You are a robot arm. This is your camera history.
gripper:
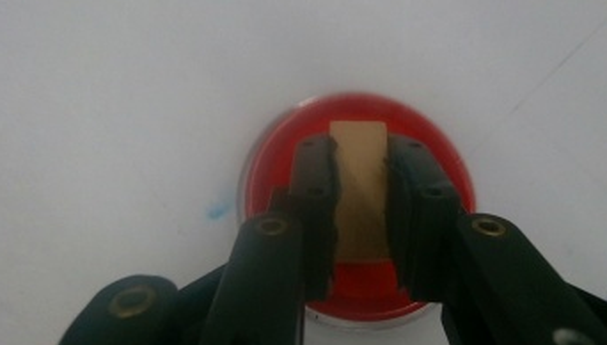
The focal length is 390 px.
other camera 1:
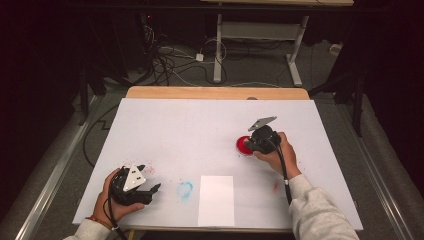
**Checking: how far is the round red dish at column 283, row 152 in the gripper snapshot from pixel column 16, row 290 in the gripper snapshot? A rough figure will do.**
4 inches

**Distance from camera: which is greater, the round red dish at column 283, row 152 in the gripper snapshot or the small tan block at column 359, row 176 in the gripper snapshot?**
the round red dish

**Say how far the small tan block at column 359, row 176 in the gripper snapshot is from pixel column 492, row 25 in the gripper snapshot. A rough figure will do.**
5 inches

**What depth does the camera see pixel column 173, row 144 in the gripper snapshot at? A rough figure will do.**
6 inches

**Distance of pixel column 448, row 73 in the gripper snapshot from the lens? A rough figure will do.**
6 inches

